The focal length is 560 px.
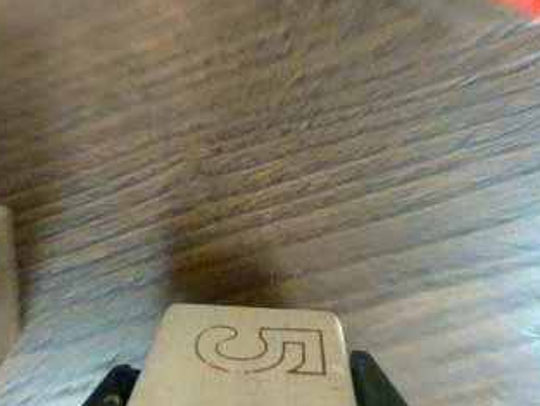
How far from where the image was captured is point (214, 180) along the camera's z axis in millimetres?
105

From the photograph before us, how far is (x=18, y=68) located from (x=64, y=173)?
0.069 ft

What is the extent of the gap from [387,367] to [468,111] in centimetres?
5.2

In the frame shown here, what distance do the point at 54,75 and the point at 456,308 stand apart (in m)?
0.09

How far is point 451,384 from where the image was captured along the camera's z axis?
11.5 centimetres

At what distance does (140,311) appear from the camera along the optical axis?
11.0 cm

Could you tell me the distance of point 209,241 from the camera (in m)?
0.11

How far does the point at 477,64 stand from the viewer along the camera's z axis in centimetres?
10.1

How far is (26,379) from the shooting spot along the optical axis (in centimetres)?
11.2

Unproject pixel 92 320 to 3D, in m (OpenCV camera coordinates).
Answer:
(-0.036, 0.023, 0.110)

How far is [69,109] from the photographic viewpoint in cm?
10.1

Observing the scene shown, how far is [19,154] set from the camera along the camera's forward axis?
4.02 inches

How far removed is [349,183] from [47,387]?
0.07 metres

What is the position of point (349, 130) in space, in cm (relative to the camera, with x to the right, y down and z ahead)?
(1.4, -1.3, 10.4)

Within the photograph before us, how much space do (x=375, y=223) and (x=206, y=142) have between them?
0.116 ft

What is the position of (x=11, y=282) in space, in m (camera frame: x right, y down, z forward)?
(-0.050, 0.015, 0.105)

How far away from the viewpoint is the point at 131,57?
99mm
